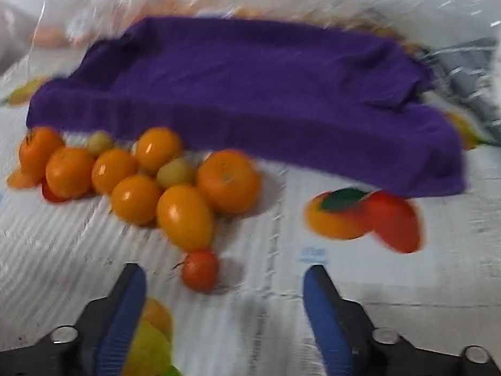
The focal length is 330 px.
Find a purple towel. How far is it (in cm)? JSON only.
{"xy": [245, 94], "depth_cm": 30.1}
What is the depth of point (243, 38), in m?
0.377
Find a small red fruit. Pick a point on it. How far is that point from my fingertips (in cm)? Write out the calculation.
Where the fingertips would meet: pixel (227, 278), depth ≈ 12.9 cm
Small red fruit: pixel (200, 270), depth ≈ 16.7 cm
Ahead = object depth − fingertip depth = 16.7 − 12.9 = 3.8 cm
Right of the fingertips ≈ -1.4 cm
Down from the fingertips ≈ 0.6 cm
Straight-line distance = √(ahead² + right² + down²) = √(3.8² + (-1.4)² + 0.6²) = 4.1 cm
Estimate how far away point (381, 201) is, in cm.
21.1
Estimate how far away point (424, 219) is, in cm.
19.8
